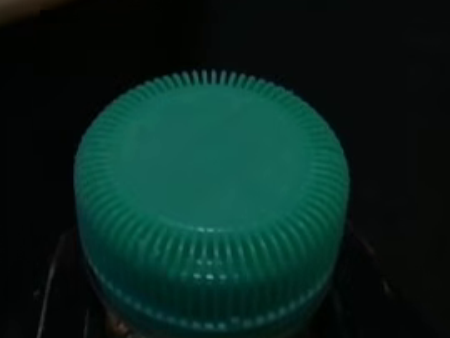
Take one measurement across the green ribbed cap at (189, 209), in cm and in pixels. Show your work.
Real size ≈ 2.8 cm
Opposite edges: (78, 202), (344, 220)
Size in the image = √((344 − 78)² + (220 − 202)²) = 267 px
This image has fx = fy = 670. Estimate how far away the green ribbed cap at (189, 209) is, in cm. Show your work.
Distance from the camera = focal length × real size ÷ size in the image = 670 × 2.8 ÷ 267 = 7.0 cm
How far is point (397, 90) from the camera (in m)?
0.544
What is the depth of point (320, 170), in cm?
7.3
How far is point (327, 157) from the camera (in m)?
0.076
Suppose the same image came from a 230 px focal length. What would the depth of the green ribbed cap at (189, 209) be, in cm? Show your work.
Distance from the camera = focal length × real size ÷ size in the image = 230 × 2.8 ÷ 267 = 2.4 cm
